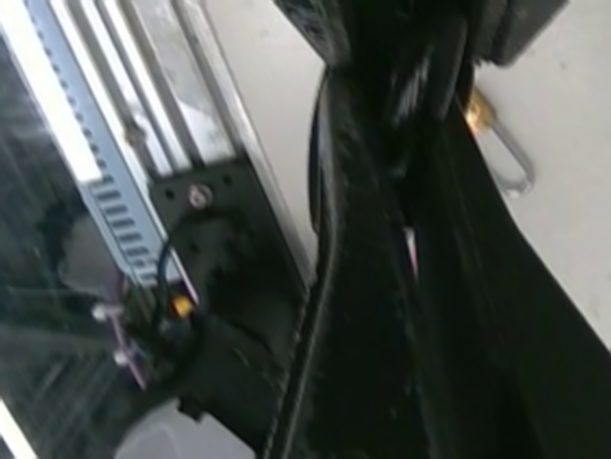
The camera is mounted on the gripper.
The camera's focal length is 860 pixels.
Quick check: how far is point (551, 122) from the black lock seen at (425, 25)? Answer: 0.376 m
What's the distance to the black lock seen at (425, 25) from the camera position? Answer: 0.118 m
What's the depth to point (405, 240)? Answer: 0.111 m
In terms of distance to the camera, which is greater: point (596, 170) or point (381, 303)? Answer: Point (596, 170)
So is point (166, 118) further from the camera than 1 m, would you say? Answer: No
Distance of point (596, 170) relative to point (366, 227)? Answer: 0.404 m
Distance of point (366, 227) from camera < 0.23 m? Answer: Yes
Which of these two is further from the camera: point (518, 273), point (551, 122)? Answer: Point (551, 122)
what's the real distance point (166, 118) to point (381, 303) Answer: 0.442 m
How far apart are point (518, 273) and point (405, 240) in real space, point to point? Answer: 0.016 m
